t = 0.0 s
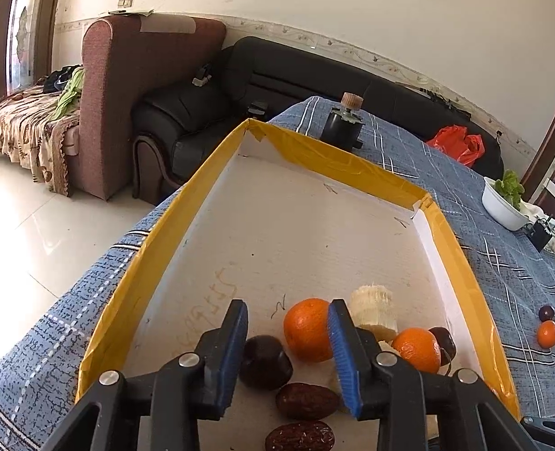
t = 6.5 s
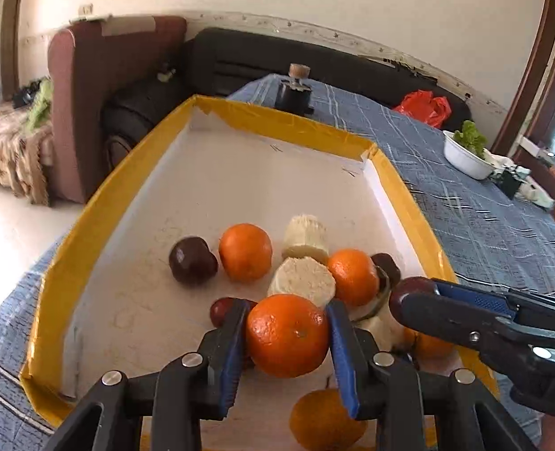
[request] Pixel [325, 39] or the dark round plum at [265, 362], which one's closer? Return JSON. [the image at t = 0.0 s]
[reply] {"estimate": "dark round plum at [265, 362]"}
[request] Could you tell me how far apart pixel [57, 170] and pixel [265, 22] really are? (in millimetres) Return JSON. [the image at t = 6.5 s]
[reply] {"estimate_mm": 1514}
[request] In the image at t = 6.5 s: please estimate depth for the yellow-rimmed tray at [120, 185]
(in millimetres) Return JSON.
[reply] {"estimate_mm": 162}
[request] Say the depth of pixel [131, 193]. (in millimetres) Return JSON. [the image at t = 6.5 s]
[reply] {"estimate_mm": 181}
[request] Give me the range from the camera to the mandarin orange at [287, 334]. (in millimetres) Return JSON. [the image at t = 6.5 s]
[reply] {"estimate_mm": 98}
